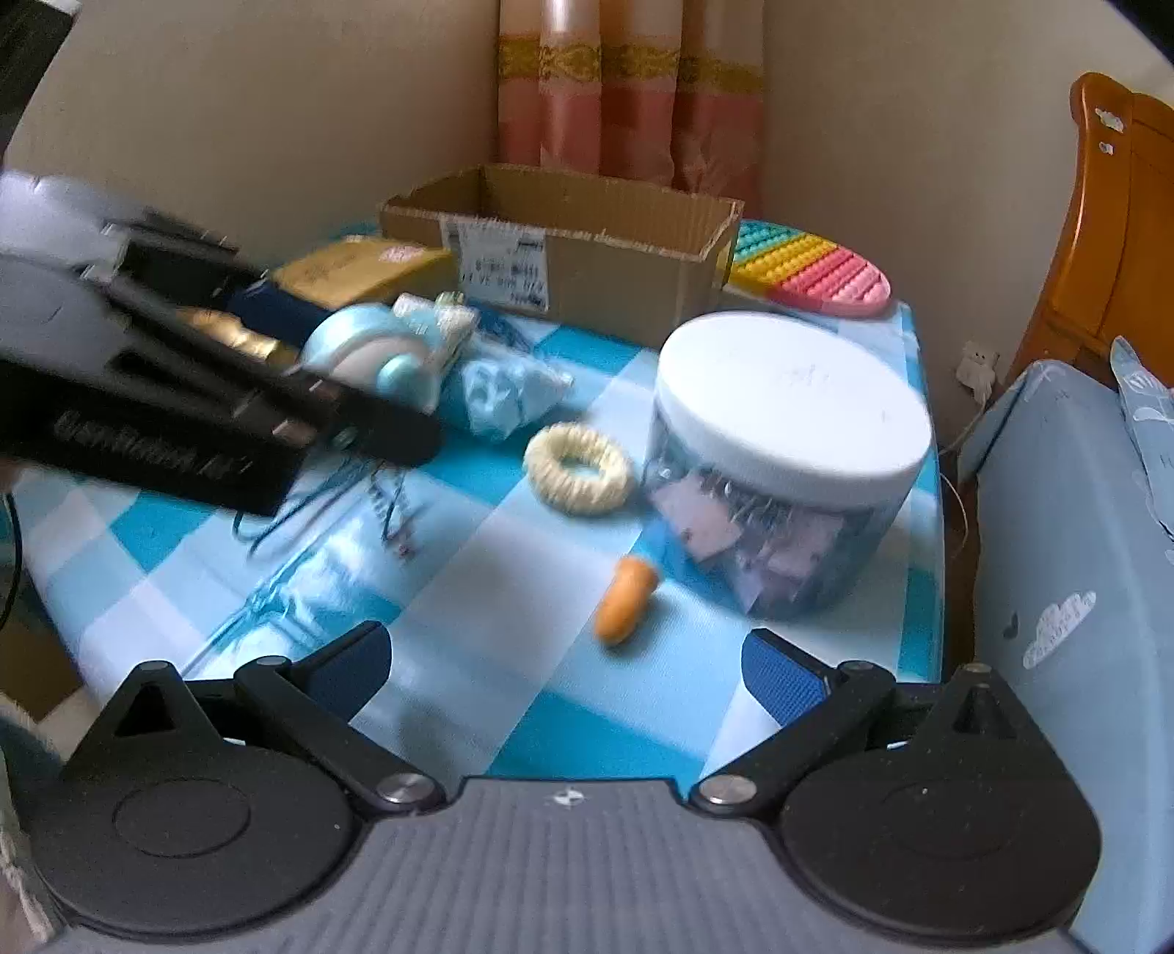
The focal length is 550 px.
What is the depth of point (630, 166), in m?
0.600
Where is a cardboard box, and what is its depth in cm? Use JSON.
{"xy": [613, 256], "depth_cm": 27.5}
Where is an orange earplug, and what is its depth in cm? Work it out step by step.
Pixel: (621, 607)
Opposite edges: (605, 644), (644, 560)
Span in pixels = sqrt((644 - 605)^2 + (644 - 560)^2) = 93 px
Physical span: about 3.0 cm
Distance from the camera = focal length * physical span / span in pixels = 550 * 3.0 / 93 = 17.7 cm
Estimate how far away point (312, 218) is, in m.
0.453
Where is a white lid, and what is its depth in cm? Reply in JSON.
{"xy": [780, 402], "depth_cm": 15.5}
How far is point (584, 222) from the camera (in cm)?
39.3
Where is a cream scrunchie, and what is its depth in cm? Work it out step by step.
Pixel: (569, 492)
Opposite edges: (526, 453), (630, 487)
Span in pixels = sqrt((630 - 526)^2 + (487 - 453)^2) = 109 px
Physical span: about 4.5 cm
Distance from the camera = focal length * physical span / span in pixels = 550 * 4.5 / 109 = 22.7 cm
